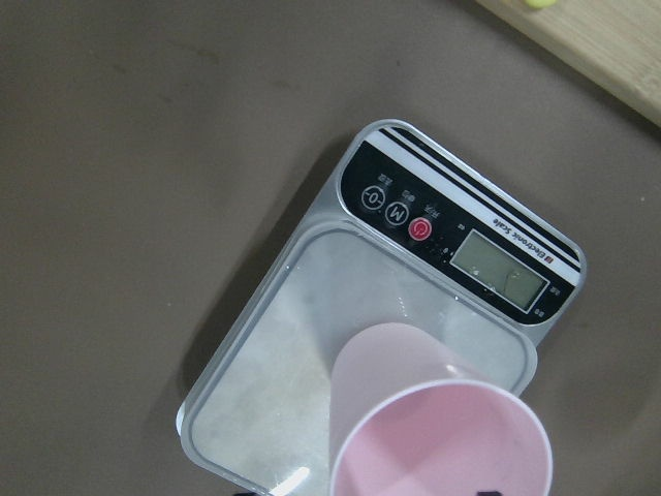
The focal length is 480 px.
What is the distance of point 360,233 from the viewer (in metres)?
0.23

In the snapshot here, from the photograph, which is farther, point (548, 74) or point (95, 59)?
point (548, 74)

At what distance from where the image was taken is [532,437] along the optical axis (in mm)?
170

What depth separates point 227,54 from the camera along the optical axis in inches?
9.25

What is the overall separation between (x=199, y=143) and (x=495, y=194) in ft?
0.50

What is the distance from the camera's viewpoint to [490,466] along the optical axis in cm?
19.2

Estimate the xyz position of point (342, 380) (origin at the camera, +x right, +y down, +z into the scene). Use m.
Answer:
(0.005, 0.055, 0.204)

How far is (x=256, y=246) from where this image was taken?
0.26 metres

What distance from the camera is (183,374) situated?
27.2 cm

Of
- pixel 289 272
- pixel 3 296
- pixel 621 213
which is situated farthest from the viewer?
pixel 621 213

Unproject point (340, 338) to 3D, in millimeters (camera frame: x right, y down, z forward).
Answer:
(5, 43, 234)

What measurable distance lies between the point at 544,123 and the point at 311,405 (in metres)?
0.19

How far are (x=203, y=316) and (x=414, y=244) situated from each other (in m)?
0.12

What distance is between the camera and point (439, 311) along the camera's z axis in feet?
0.78

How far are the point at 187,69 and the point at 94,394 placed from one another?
7.23 inches

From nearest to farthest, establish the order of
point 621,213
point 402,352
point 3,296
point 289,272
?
point 402,352
point 289,272
point 3,296
point 621,213

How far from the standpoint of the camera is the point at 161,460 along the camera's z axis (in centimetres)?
28.4

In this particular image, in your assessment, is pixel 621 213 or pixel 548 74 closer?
pixel 548 74

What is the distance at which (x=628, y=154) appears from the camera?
26.7cm

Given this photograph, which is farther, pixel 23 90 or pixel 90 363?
pixel 90 363

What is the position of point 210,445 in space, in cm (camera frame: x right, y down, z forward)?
(-6.1, 9.8, 24.1)

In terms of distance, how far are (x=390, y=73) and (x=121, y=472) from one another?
27.2cm

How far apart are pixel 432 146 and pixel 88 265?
0.613ft
